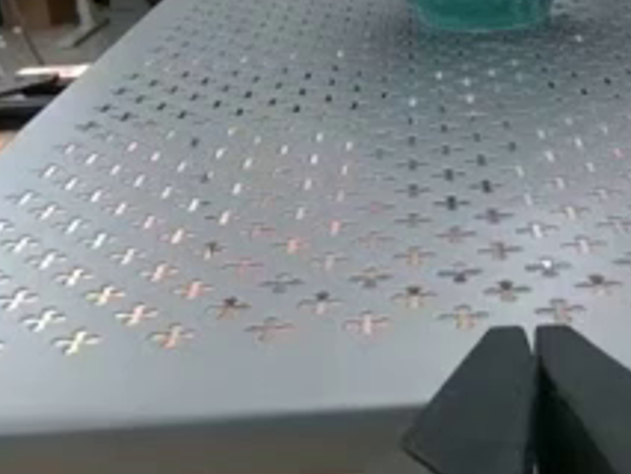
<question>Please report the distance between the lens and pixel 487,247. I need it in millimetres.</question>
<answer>178 mm</answer>
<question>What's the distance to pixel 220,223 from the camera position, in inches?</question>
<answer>8.0 in</answer>
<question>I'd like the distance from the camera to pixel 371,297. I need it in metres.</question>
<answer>0.167 m</answer>
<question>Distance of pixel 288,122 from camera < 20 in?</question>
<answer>Yes</answer>
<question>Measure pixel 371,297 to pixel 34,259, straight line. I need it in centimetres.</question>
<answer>7.1 cm</answer>
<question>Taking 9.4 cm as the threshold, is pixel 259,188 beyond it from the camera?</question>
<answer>Yes</answer>
